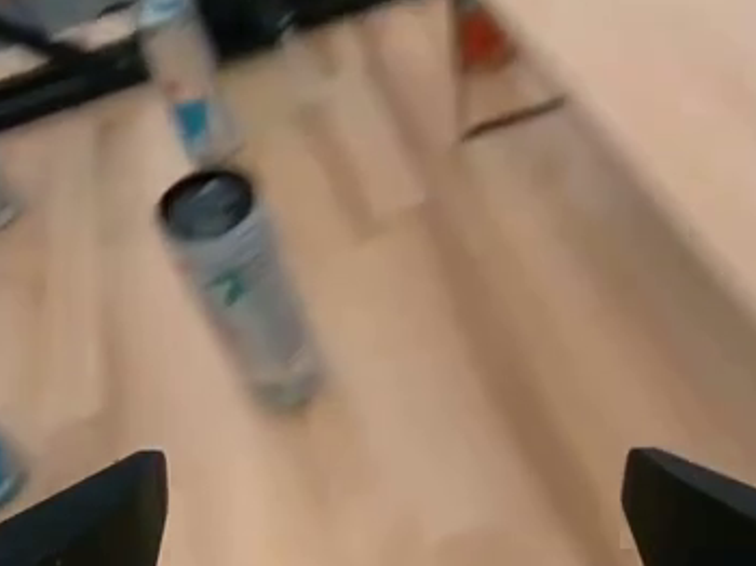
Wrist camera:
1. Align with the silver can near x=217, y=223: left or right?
left
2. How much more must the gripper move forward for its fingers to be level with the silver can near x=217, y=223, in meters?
0.247 meters
